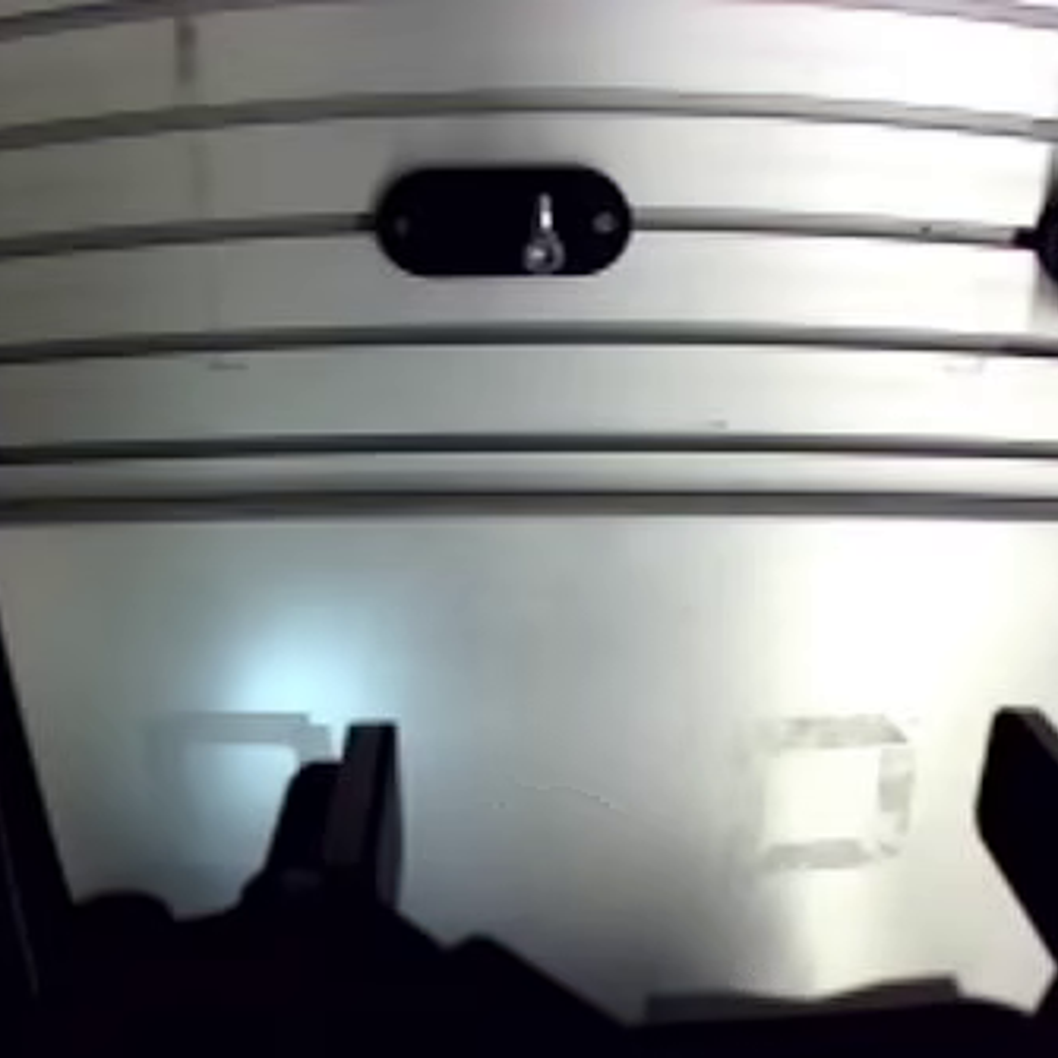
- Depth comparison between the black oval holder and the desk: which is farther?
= desk
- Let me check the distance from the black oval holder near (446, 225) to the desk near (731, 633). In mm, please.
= 230
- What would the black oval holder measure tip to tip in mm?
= 107
